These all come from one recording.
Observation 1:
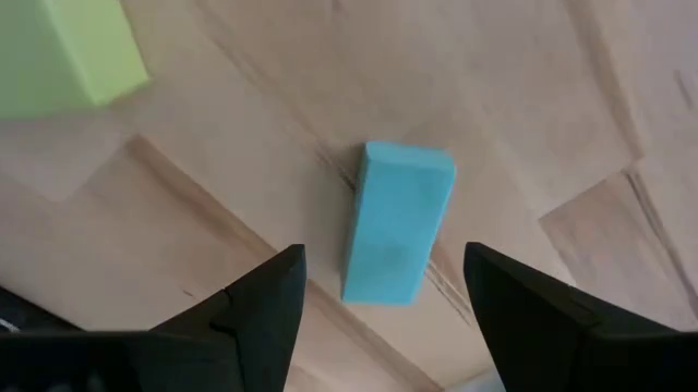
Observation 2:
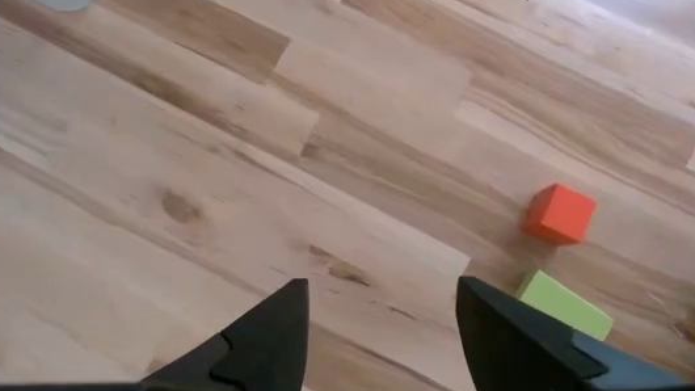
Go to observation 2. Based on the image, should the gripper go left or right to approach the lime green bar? right
